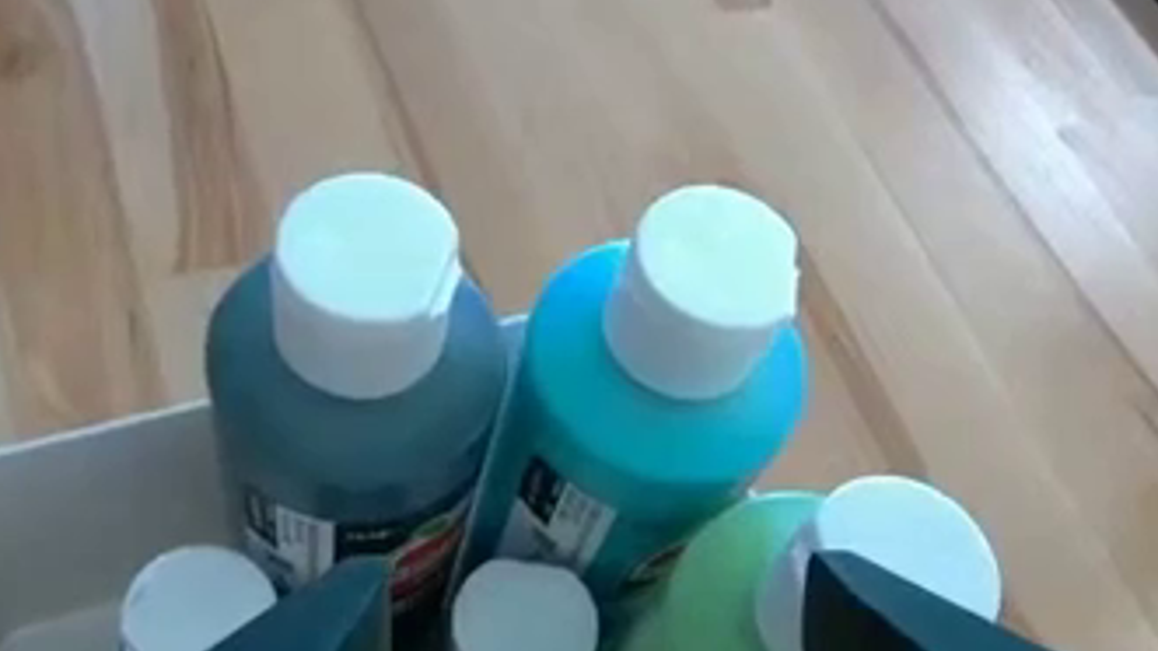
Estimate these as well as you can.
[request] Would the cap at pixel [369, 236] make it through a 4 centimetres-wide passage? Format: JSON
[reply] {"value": true}
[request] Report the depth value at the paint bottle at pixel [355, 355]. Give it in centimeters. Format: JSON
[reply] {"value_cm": 16.8}
